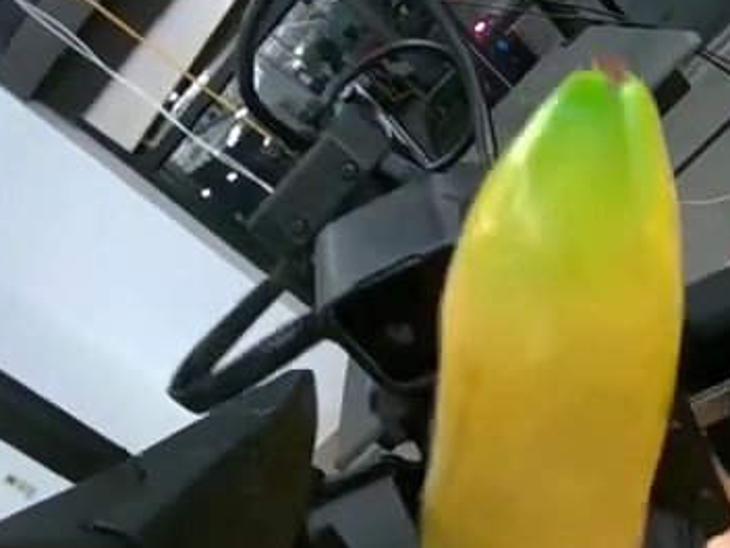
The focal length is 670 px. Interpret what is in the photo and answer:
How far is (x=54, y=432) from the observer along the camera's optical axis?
57.0cm

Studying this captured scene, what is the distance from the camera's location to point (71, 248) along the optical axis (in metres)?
3.30

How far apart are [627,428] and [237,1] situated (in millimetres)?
3498

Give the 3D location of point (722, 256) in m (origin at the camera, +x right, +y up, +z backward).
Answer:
(1.194, 0.060, -2.087)

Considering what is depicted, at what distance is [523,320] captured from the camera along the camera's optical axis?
8.1cm

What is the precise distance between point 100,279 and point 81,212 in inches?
13.28

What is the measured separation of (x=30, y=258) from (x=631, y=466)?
344.5 centimetres

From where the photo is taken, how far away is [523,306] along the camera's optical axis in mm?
81

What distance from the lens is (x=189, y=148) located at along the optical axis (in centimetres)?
361.1

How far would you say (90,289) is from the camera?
326.5cm

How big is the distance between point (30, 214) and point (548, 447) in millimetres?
3527

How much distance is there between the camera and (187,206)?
3741mm

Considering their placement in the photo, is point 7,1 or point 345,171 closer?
point 345,171

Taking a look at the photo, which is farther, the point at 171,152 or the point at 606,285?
the point at 171,152

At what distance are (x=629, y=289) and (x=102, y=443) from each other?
57.6 centimetres

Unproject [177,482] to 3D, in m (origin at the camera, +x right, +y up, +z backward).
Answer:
(-0.018, -0.021, -0.070)

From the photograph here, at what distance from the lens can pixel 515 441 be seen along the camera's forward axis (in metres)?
0.08

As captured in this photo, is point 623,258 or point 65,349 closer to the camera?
point 623,258

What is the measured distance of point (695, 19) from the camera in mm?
3234

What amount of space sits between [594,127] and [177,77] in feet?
11.73

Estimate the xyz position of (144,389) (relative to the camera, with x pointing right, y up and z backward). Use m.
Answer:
(-0.981, -0.522, -3.223)

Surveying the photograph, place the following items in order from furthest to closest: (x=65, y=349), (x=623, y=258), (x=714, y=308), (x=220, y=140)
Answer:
1. (x=220, y=140)
2. (x=65, y=349)
3. (x=714, y=308)
4. (x=623, y=258)

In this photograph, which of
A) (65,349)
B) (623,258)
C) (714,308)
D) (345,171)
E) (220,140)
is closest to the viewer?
(623,258)
